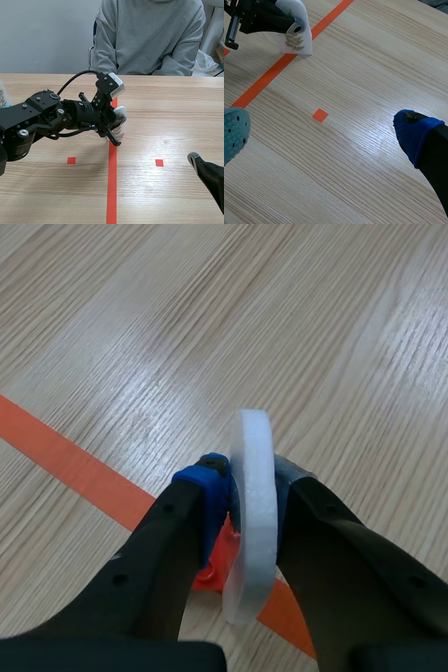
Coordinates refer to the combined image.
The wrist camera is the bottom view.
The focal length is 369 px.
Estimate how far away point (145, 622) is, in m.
0.075
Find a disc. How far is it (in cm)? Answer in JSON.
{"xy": [253, 514], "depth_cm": 11.1}
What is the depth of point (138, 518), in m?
0.183
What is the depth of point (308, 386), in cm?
20.3
